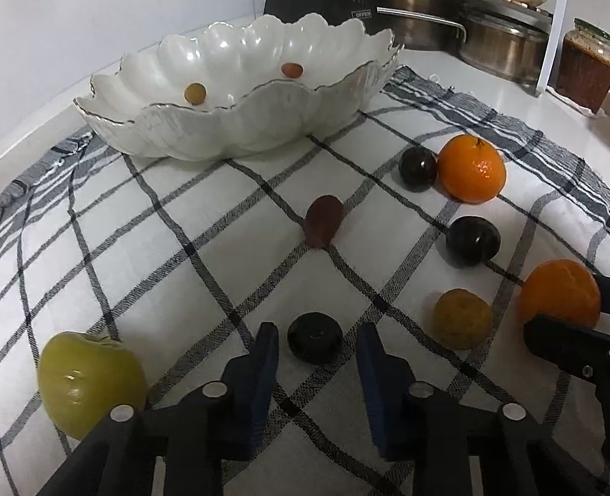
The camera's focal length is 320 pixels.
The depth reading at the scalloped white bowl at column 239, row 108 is 14.9 cm.
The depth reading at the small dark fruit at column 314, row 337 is 12.1 cm.
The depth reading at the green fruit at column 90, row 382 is 8.3 cm.
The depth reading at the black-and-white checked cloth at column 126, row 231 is 18.3 cm.
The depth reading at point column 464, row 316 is 11.5 cm.
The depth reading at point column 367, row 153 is 21.8 cm.
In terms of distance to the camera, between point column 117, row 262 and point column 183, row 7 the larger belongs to point column 183, row 7.
